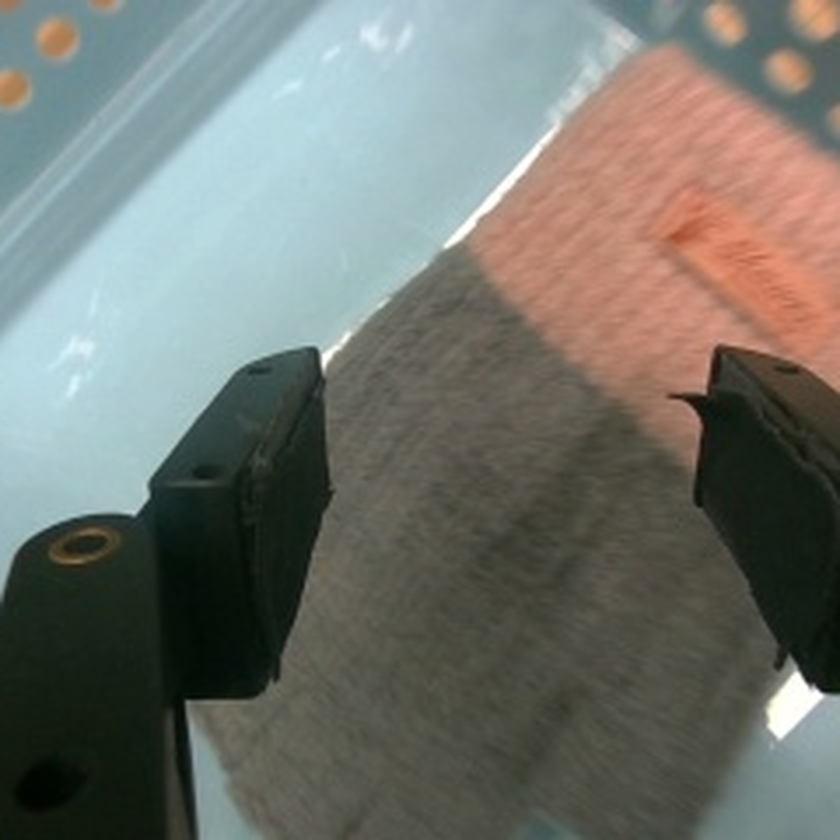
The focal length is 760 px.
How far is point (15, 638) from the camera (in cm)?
6.1
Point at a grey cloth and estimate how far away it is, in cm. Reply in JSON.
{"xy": [530, 656], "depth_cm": 15.6}
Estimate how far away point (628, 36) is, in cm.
17.0
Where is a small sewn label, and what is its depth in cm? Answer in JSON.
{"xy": [719, 246], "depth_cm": 16.2}
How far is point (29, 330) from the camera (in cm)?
18.0
